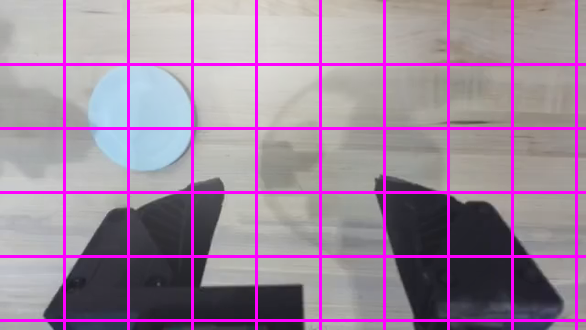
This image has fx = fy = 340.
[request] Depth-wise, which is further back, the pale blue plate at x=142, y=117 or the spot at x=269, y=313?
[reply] pale blue plate at x=142, y=117
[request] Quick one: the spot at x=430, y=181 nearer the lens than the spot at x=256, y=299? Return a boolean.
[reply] False
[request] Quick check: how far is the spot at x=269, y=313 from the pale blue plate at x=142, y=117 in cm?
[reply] 32.7
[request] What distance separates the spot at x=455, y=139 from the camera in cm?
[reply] 35.8
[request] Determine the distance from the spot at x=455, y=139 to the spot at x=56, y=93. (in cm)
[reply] 43.7
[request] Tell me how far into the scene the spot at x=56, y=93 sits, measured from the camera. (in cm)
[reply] 36.7
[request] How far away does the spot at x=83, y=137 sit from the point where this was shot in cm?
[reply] 37.3
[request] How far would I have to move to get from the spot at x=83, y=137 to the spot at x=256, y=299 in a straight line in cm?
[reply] 36.6
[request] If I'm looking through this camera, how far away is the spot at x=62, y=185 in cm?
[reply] 38.3
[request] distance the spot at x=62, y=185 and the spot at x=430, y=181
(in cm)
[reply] 41.5
